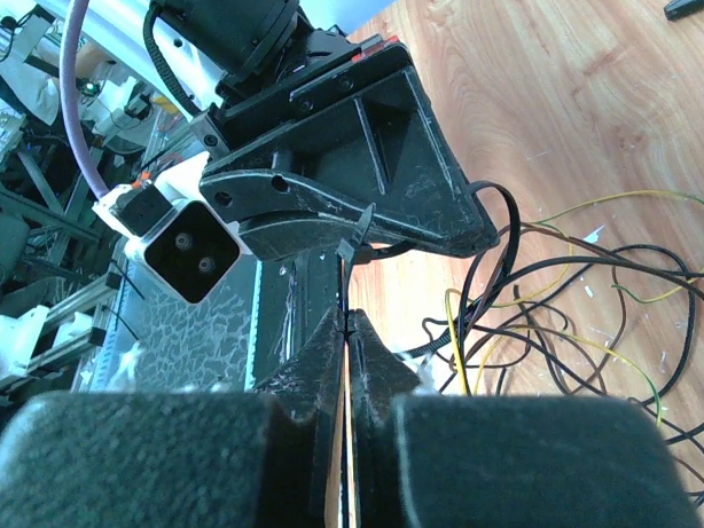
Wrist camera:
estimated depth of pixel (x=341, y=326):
123 mm.
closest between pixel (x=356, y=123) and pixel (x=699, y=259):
Pixel (x=356, y=123).
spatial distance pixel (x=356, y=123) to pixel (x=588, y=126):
271 mm.
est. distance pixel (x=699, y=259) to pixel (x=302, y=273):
358 mm.
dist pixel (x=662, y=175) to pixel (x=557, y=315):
122 mm.
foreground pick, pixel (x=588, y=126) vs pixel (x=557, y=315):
Pixel (x=557, y=315).
